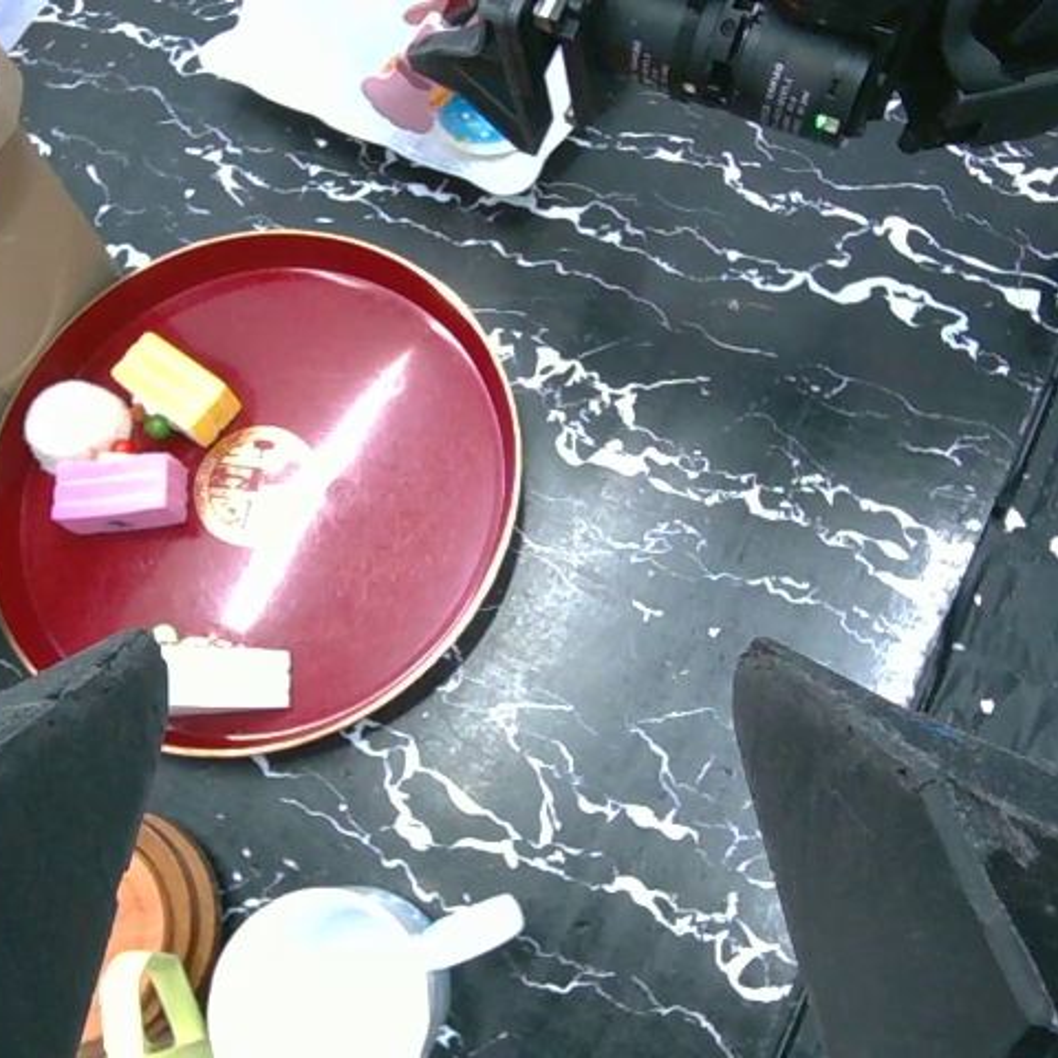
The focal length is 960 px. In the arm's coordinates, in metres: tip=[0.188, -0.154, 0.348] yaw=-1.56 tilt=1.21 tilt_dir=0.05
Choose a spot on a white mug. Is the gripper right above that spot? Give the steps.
White mug: pixel (331, 990)
Where the gripper would land: (530, 799)
Gap right in the image ≈ -0.074 m
Gap up in the image ≈ -0.077 m
Image right, in the arm's axes = (cos(yaw), sin(yaw)) = (cos(-1.56), sin(-1.56)) = (0.011, -1.000)
Image up, in the arm's axes = (-sin(yaw), cos(yaw)) = (1.000, 0.011)
Move = gap right × image right + gap up × image up = -0.074 × (0.011, -1.000) + (-0.077) × (1.000, 0.011) = (-0.078, 0.073) m
Target = tip + move = (0.188, -0.154) + (-0.078, 0.073) = (0.110, -0.081) m
Distance to move = √((-0.078)² + 0.073²) = 0.107 m
Lined up (within 0.02 m)? 0.107 ≥ 0.02, so no
